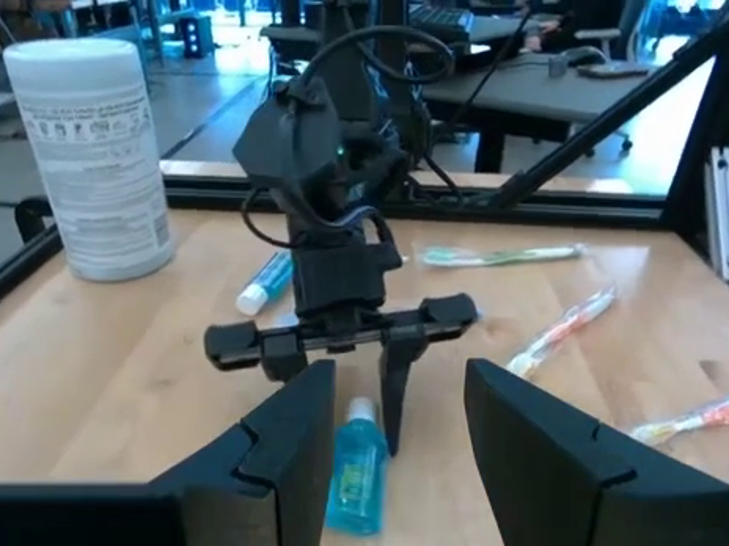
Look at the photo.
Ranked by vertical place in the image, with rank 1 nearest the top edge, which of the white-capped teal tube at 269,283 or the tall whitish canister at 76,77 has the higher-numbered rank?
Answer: the white-capped teal tube
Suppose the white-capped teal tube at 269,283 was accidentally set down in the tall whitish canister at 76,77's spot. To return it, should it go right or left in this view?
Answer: right
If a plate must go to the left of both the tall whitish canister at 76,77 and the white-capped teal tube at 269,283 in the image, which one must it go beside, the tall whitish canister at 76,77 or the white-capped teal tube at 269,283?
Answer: the tall whitish canister
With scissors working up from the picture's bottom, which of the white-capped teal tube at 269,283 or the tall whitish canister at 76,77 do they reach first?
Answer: the white-capped teal tube
